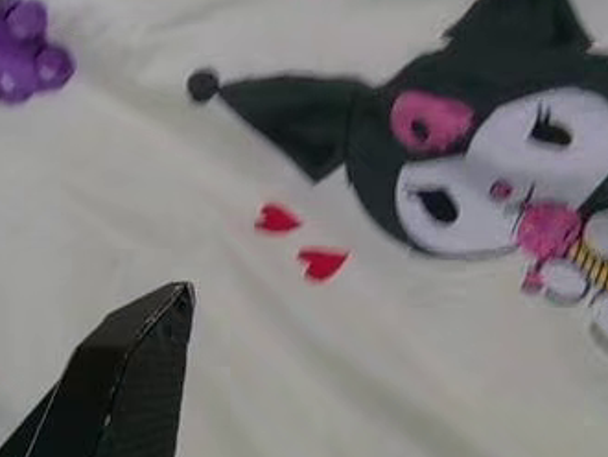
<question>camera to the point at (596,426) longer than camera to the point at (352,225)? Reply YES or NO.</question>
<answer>NO</answer>
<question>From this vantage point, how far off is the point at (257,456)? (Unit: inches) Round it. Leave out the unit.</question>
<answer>12</answer>
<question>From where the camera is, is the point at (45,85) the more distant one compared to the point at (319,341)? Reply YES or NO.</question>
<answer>YES</answer>
